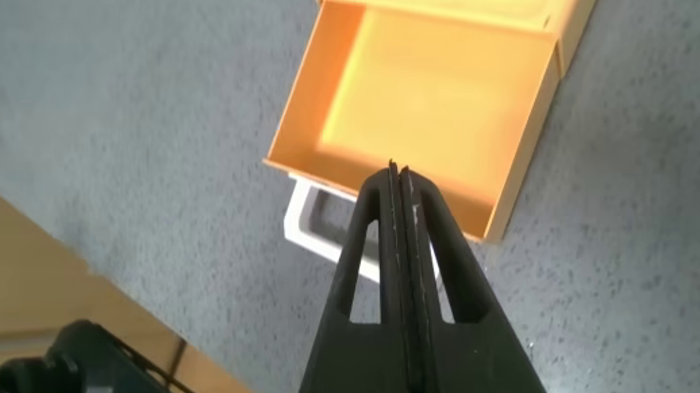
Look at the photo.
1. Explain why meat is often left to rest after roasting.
Resting lets the juices settle back into the meat, so less runs out when it is carved.
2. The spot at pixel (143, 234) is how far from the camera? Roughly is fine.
53 centimeters
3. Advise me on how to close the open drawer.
Push gently and evenly on its front so that it slides straight back in without tilting.
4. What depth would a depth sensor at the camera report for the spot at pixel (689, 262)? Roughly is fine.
27 centimeters
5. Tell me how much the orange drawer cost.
I can't tell what the drawer cost from a photo.
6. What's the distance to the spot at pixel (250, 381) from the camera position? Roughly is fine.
42 centimeters
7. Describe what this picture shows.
A black two-fingered gripper is above an open, empty orange drawer with a white handle, on a speckled grey surface.
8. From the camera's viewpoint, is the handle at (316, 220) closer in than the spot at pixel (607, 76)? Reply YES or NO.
NO
